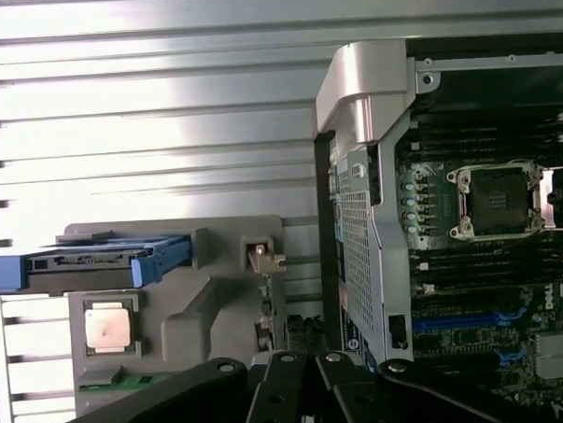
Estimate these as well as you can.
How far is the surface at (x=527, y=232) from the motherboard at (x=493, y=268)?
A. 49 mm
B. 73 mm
A.
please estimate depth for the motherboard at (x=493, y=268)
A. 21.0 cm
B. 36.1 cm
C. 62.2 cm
B.
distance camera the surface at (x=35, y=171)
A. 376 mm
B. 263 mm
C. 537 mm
A.
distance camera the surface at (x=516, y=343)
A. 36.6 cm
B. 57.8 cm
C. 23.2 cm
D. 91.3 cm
A.
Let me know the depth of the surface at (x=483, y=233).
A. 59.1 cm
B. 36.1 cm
B.
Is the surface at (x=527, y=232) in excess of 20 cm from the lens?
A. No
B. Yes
B.
